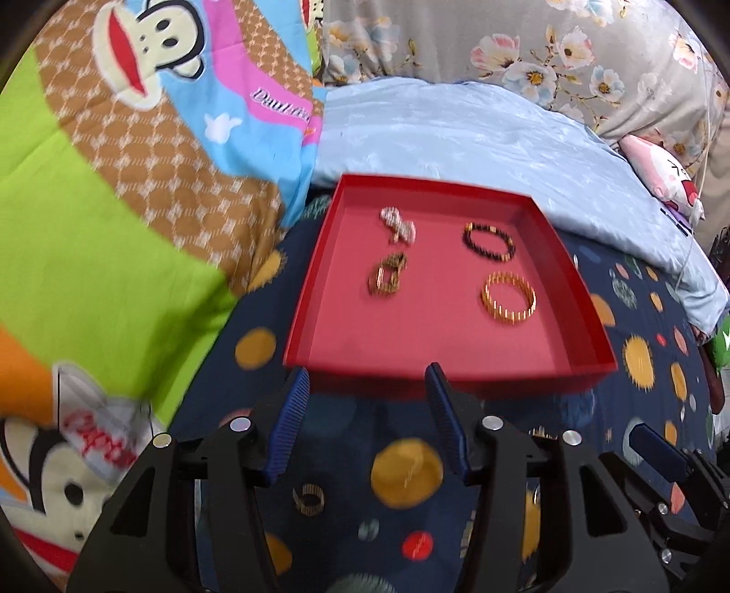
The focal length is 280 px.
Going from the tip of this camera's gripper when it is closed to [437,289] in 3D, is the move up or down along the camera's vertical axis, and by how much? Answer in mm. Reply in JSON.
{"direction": "up", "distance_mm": 41}

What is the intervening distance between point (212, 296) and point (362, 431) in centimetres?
16.5

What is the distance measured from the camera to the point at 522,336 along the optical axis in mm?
222

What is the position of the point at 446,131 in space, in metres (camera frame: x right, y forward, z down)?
(0.158, 0.464, -0.322)

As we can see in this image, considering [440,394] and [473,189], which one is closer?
[440,394]

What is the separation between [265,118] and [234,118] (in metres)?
0.059

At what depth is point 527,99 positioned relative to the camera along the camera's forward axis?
0.749 m

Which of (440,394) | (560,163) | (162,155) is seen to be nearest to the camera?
(440,394)

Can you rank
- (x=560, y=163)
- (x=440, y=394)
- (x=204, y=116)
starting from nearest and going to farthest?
(x=440, y=394) < (x=204, y=116) < (x=560, y=163)

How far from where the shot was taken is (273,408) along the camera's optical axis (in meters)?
0.086

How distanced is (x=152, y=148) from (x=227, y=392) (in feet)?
0.793

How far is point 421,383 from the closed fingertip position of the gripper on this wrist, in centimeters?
4.6

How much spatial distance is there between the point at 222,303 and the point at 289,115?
1.068 ft

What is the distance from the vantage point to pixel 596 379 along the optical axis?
0.157 meters

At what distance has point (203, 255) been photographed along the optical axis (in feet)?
0.716

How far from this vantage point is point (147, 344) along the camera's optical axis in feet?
0.498

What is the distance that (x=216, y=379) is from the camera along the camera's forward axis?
0.192 m

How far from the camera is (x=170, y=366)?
18.0 centimetres

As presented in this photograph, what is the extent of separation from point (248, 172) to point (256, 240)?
8.9cm

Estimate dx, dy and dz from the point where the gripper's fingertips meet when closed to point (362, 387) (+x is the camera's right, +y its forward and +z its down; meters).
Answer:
(-0.002, 0.040, 0.023)

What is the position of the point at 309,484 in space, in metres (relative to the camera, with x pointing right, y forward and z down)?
(-0.036, 0.146, 0.119)

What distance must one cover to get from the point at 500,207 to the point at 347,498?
1.130ft

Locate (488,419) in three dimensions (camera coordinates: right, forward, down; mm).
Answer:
(38, 74, 38)

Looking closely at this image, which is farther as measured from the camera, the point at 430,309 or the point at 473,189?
the point at 473,189

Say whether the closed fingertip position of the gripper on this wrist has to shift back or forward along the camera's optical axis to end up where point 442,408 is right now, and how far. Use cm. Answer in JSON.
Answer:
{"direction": "back", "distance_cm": 4.1}

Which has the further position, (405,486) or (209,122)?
(209,122)

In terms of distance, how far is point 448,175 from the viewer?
1.107 feet
